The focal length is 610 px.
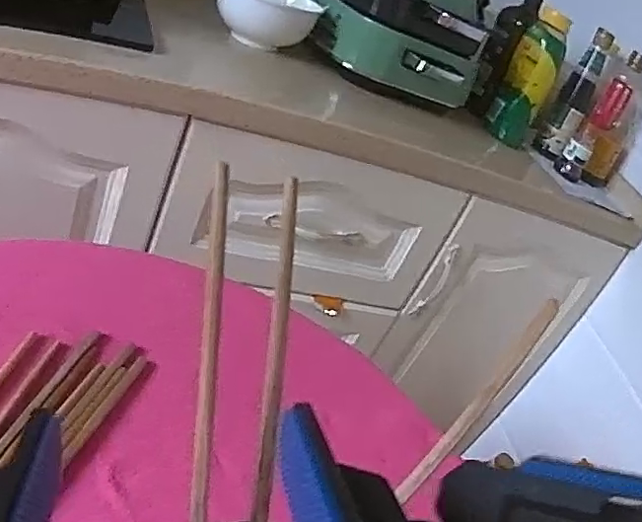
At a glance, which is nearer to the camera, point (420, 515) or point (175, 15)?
point (420, 515)

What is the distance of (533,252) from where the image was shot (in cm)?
93.1

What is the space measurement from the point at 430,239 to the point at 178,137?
0.384 m

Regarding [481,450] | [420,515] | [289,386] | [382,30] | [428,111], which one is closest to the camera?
[420,515]

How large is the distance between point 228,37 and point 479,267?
0.500 m

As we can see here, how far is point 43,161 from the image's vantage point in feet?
2.010

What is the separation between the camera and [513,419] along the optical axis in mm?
1199

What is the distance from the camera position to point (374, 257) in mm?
843

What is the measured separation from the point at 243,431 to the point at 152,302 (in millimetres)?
127

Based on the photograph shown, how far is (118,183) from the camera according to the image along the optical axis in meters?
0.658

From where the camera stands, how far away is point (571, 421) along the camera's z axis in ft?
3.516

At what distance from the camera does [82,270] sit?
0.441 m

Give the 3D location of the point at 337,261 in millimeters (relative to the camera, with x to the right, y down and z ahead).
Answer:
(23, 1, 830)

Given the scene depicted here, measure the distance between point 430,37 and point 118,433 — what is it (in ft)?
2.178

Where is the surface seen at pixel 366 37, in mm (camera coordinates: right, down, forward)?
(73, -304, 798)

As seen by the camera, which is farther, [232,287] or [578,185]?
[578,185]

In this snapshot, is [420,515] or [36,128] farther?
[36,128]

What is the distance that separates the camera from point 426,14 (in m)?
0.765

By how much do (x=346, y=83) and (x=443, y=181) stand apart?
19.6 centimetres

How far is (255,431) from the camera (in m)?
0.395

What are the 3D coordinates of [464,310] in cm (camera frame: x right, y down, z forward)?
(23.8, 7.8, 97.4)

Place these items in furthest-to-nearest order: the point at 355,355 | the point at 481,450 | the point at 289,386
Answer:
the point at 481,450 → the point at 355,355 → the point at 289,386

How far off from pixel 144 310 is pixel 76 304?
5.2 cm
